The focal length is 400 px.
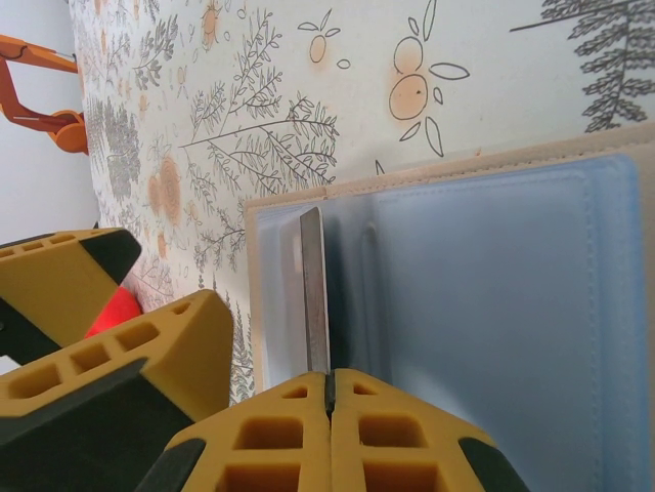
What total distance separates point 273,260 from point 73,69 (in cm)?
62.1

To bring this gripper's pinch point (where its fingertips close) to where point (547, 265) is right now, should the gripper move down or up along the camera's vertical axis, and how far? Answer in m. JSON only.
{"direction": "up", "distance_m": 0.030}

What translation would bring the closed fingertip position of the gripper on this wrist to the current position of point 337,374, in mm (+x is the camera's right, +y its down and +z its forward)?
(1, -6, -6)

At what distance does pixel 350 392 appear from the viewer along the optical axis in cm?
8.0

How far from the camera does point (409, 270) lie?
0.104 m

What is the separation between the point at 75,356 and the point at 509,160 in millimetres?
113

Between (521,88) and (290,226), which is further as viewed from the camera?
(290,226)

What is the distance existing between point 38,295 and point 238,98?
125mm

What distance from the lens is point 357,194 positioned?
0.399 ft

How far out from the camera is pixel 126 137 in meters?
0.356

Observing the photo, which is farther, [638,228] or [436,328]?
[436,328]

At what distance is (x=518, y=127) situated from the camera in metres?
0.081

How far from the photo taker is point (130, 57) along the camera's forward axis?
0.309m

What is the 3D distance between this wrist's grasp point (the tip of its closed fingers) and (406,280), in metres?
0.034

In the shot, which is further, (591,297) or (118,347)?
(118,347)

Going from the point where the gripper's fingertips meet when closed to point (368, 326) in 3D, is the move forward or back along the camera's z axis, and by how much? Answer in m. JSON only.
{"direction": "forward", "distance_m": 0.023}

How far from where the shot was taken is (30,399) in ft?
0.285

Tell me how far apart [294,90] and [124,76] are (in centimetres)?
26.5

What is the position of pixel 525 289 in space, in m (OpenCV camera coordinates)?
(0.040, 0.009, 0.081)

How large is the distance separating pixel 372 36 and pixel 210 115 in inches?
4.66

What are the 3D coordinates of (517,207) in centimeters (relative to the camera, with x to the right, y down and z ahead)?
(3.8, -0.8, 8.2)

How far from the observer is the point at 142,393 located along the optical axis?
9.3 centimetres

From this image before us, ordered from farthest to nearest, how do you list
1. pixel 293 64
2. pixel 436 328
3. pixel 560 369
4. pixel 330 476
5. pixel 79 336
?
pixel 79 336 → pixel 293 64 → pixel 436 328 → pixel 560 369 → pixel 330 476

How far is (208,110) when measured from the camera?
8.04 inches

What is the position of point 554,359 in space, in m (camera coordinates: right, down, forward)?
(0.044, 0.022, 0.079)

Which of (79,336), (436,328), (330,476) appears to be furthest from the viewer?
(79,336)

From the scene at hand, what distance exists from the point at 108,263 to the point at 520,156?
186 mm
